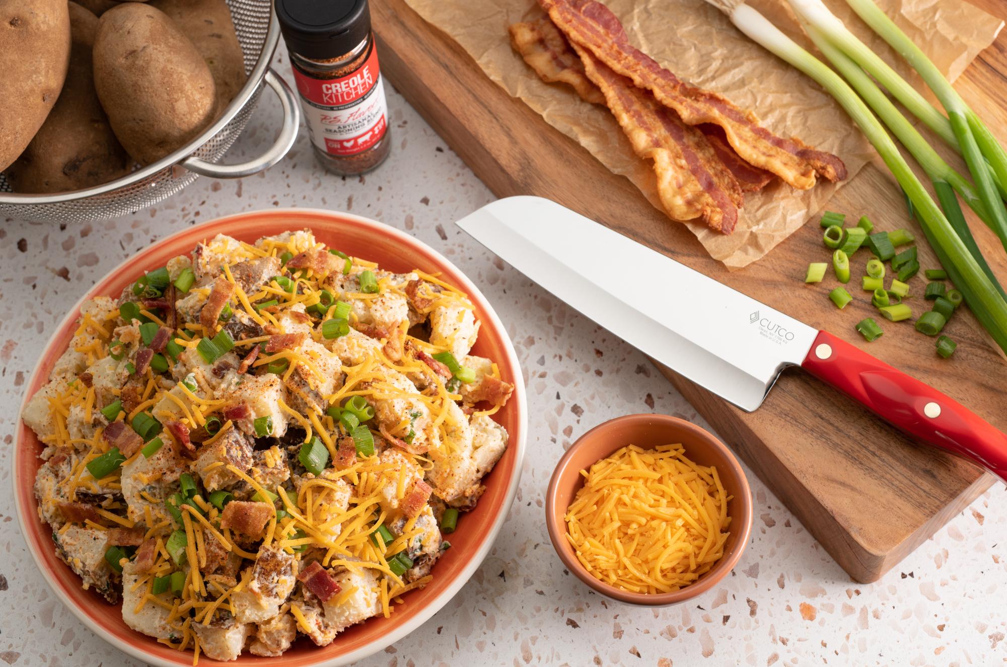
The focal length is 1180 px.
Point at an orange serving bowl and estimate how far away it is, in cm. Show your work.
Position in the image: (648, 438)
Opposite edges: (552, 477), (751, 513)
Apparent size = √((751 - 552)² + (513 - 477)²) = 202 px
Real size ≈ 9.7 cm
Distance = focal length · real size / apparent size = 1180 · 9.7 / 202 = 56.7 cm
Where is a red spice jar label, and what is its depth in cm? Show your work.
Position in the image: (344, 108)
Opposite edges: (315, 144), (378, 68)
Apparent size = √((378 - 315)² + (144 - 68)²) = 99 px
Real size ≈ 5.4 cm
Distance = focal length · real size / apparent size = 1180 · 5.4 / 99 = 64.4 cm
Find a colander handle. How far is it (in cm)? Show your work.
Position in the image: (272, 151)
Opposite edges: (213, 177), (296, 102)
Apparent size = √((296 - 213)² + (177 - 102)²) = 112 px
Real size ≈ 5.8 cm
Distance = focal length · real size / apparent size = 1180 · 5.8 / 112 = 61.1 cm
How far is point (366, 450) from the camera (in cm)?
52.8
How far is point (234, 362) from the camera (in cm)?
54.5
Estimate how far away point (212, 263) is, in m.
0.571
